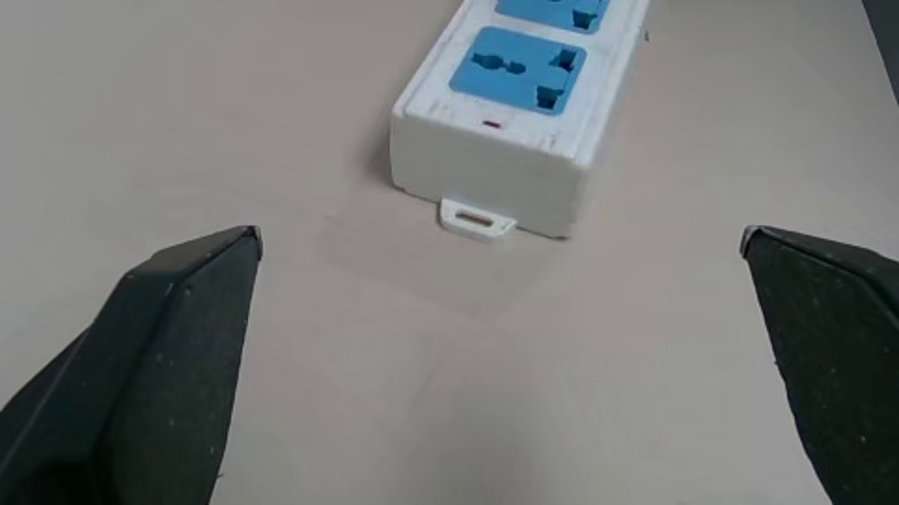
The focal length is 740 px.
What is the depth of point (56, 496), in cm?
5.8
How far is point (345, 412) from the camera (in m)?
0.185
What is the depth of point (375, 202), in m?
0.234
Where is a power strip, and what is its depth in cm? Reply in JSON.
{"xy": [500, 120], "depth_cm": 20.7}
